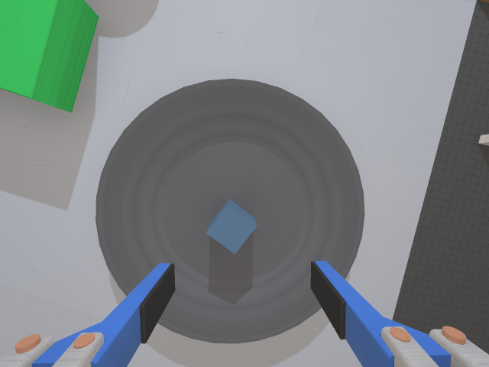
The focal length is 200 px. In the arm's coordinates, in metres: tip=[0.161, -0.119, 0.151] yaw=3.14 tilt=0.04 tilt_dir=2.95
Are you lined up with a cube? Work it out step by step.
Cube: pixel (231, 226)
Going straight down, the gripper lands at: (239, 234)
Error right in the picture ≈ -0.007 m
Error up in the picture ≈ 0.007 m
Picture right, in the arm's axes = (cos(yaw), sin(yaw)) = (cos(3.14), sin(3.14)) = (-1.000, 0.002)
Picture up, in the arm's axes = (-sin(yaw), cos(yaw)) = (-0.002, -1.000)
Move = error right · picture right + error up · picture up = -0.007 · (-1.000, 0.002) + 0.007 · (-0.002, -1.000) = (0.007, -0.007) m
Target = tip + move = (0.161, -0.119) + (0.007, -0.007) = (0.168, -0.126) m
Length of the move = √(0.007² + (-0.007)²) = 0.010 m
Lined up (within 0.02 m)? 0.010 < 0.02, so yes
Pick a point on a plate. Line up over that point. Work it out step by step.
Plate: pixel (247, 167)
Going straight down, the gripper lands at: (239, 234)
Error right in the picture ≈ 0.009 m
Error up in the picture ≈ 0.058 m
Picture right, in the arm's axes = (cos(yaw), sin(yaw)) = (cos(3.14), sin(3.14)) = (-1.000, 0.002)
Picture up, in the arm's axes = (-sin(yaw), cos(yaw)) = (-0.002, -1.000)
Move = error right · picture right + error up · picture up = 0.009 · (-1.000, 0.002) + 0.058 · (-0.002, -1.000) = (-0.009, -0.058) m
Target = tip + move = (0.161, -0.119) + (-0.009, -0.058) = (0.152, -0.177) m
Length of the move = √((-0.009)² + (-0.058)²) = 0.059 m
Lined up already (within 0.02 m)? 0.059 ≥ 0.02, so no
